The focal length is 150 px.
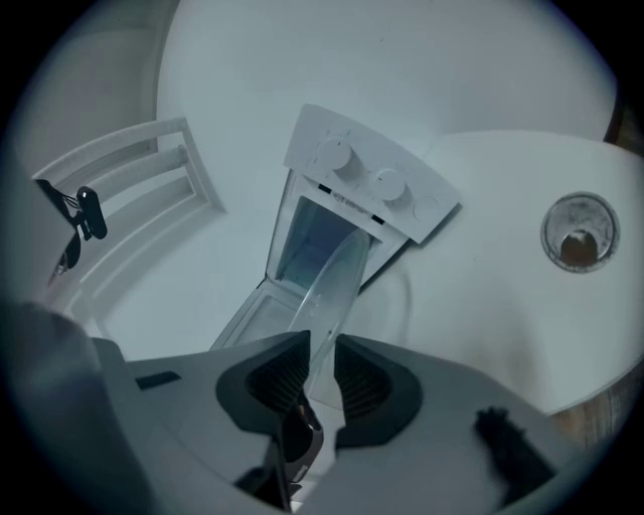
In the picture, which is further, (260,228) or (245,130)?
(260,228)

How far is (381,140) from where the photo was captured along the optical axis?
0.14 m

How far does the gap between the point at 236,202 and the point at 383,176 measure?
838mm

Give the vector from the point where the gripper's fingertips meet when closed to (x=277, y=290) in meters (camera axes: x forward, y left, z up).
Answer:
(0.313, 0.123, -0.042)

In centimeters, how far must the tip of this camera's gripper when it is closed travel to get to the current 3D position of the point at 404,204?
18.3

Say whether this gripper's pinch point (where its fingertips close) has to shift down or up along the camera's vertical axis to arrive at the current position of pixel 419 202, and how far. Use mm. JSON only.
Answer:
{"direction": "up", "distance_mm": 124}

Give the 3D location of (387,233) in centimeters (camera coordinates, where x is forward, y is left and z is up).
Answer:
(24.7, -11.2, 4.0)

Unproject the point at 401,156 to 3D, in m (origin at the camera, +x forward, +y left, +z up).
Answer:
(0.146, -0.093, 0.118)

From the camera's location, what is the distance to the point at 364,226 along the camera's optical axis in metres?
0.25

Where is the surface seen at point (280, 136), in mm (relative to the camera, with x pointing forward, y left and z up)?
(463, 157, 450)

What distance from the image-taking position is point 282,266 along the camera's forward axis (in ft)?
1.38

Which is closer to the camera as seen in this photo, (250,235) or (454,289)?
(454,289)

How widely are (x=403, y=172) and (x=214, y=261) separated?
797mm

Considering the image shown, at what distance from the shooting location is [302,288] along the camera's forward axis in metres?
0.46

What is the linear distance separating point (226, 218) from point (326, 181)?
2.856ft

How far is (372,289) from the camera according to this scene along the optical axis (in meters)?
0.32

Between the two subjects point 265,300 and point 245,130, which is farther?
point 245,130

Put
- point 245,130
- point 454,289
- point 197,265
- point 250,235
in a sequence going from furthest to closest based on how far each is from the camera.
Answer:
point 250,235, point 197,265, point 245,130, point 454,289

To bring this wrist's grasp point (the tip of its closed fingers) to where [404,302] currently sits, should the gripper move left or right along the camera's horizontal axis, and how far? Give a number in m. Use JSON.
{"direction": "right", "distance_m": 0.128}

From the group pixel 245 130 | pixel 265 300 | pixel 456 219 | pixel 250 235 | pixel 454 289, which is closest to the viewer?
pixel 454 289

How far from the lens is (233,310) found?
0.55 meters

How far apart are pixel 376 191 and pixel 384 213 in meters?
0.04

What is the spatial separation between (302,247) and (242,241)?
16.33 inches

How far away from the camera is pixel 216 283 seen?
23.20 inches

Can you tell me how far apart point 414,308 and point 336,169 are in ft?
0.67

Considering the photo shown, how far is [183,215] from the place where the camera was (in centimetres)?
71.3

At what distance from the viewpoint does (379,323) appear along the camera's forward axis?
23.5cm
